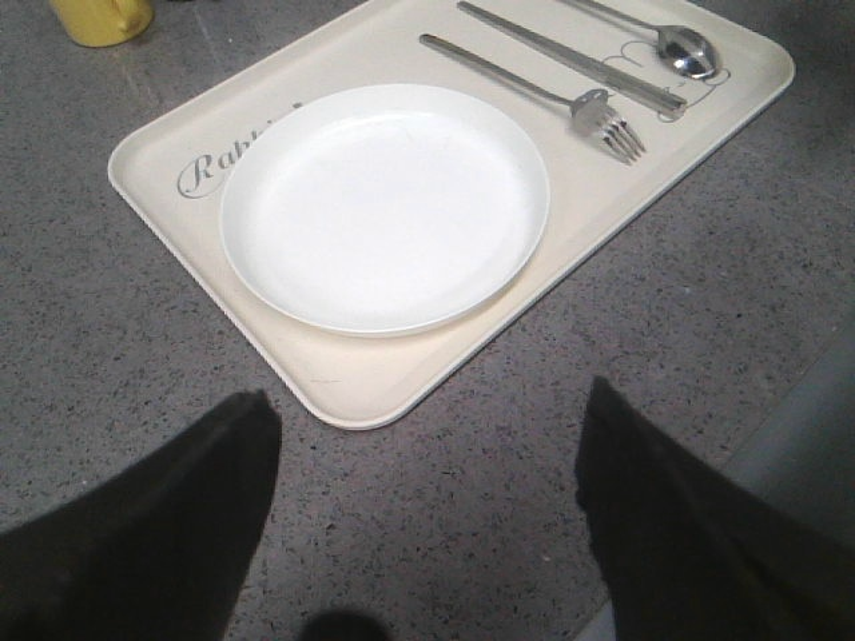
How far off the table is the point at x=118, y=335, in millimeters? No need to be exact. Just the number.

0

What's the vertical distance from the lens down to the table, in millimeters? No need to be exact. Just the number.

290

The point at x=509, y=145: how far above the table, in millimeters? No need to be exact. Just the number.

15

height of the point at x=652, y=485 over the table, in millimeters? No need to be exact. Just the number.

198

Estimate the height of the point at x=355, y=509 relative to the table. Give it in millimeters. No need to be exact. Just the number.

0

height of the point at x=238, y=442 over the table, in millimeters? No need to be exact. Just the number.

196

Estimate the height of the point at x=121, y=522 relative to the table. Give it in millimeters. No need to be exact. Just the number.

217

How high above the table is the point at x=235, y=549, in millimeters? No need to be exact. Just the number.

187

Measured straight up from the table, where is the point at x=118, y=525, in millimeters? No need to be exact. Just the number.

218

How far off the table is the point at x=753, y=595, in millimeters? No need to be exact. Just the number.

214

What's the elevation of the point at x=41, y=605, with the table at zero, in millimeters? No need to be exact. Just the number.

227

